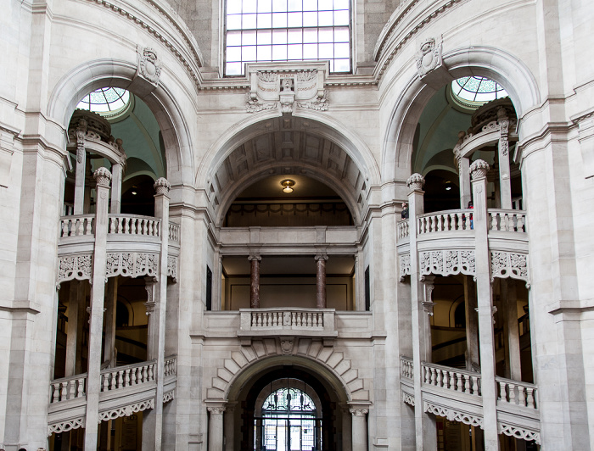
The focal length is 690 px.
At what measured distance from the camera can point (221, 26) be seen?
22828 mm

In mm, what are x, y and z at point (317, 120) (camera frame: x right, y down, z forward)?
(626, -3155, 20641)

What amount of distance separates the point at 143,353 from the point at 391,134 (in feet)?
39.5

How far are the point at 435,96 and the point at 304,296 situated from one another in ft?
35.7

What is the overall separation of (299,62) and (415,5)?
4.42 meters

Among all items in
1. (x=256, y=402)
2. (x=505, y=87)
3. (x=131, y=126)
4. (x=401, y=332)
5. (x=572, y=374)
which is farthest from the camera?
(x=256, y=402)

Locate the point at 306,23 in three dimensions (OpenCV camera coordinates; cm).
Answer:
(33, -684, 2317)

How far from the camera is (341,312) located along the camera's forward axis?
19828mm

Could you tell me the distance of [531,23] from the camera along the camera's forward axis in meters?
15.0

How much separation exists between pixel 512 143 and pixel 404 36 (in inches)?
178

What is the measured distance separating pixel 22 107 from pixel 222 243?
414 inches

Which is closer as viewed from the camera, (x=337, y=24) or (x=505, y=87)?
(x=505, y=87)

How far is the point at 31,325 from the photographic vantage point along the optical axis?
1370 centimetres

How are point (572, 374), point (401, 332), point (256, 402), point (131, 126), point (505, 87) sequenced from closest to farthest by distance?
point (572, 374), point (505, 87), point (401, 332), point (131, 126), point (256, 402)

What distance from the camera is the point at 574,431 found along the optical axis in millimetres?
12805

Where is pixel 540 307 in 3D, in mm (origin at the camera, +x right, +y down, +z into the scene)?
(4912, 1649, 13805)

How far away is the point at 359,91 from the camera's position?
20.8 meters

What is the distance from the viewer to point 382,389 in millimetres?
18875

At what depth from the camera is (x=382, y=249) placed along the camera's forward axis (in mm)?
19156

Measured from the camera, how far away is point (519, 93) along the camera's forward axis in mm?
14914

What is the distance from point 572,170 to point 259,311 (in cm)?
970

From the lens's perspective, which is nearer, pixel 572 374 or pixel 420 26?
pixel 572 374

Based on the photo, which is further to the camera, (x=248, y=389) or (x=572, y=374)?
(x=248, y=389)
